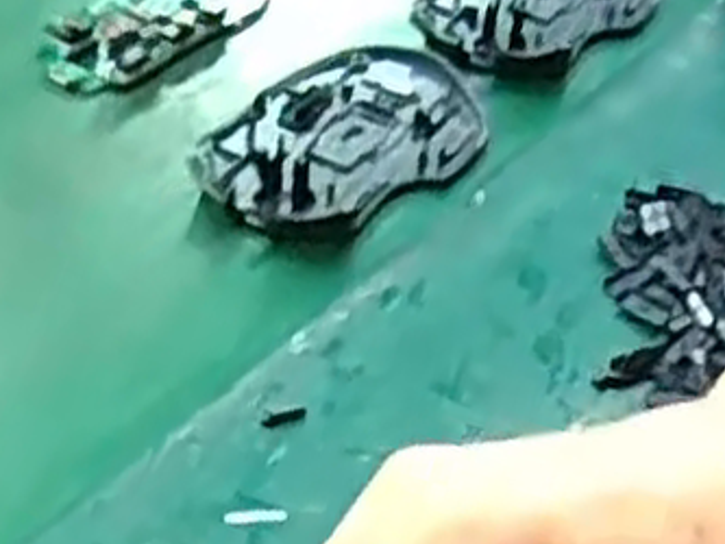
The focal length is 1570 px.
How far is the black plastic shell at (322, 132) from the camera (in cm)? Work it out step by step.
Edges: (213, 208), (463, 78)
Actual size ≈ 9.4 cm
Size in the image = √((463 - 213)² + (208 - 78)²) = 282 px
Distance from the camera = focal length × actual size / size in the image = 1570 × 9.4 / 282 = 52.3 cm
